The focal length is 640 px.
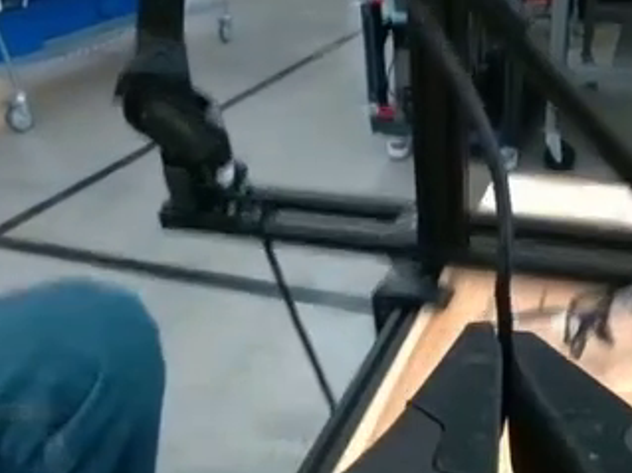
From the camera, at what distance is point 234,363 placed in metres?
1.64

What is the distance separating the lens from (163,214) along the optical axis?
0.64 m

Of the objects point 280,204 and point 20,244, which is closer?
point 280,204

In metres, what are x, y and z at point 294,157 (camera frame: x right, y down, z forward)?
(-0.076, -0.328, 2.734)

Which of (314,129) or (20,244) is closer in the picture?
(20,244)

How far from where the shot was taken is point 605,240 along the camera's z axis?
1.645ft

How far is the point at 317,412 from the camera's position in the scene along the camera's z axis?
4.737 ft

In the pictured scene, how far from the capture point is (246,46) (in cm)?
437.3

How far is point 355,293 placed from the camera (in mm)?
1819

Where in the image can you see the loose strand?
(504, 242)

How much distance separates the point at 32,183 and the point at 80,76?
1.57 m

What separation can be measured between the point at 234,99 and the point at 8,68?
1017mm

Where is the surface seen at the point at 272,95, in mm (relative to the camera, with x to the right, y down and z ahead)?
(-208, -735, 3473)

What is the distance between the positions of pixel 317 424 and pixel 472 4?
3.770 ft

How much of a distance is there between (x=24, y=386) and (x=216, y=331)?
1.22 m

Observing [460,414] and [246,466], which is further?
[246,466]

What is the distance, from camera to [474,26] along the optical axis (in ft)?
1.40

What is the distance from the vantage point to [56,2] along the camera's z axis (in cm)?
359.9
